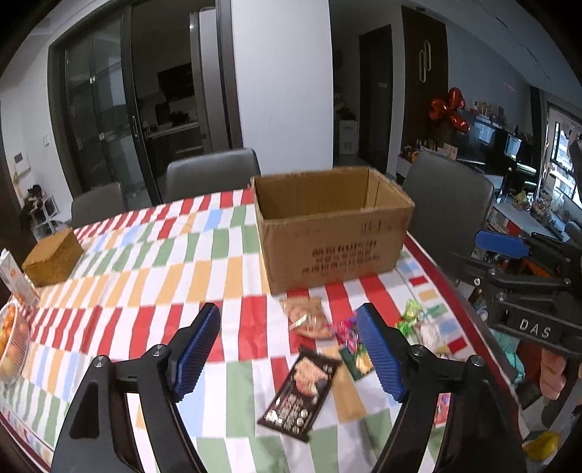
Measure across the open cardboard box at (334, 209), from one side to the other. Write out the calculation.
Actual size ≈ 20.3 cm
Edge pixels: (327, 169), (347, 280)
Size in pixels = √((347 - 327)² + (280 - 169)²) = 113 px
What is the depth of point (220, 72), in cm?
103.0
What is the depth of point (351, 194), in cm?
42.9
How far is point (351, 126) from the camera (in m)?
3.08
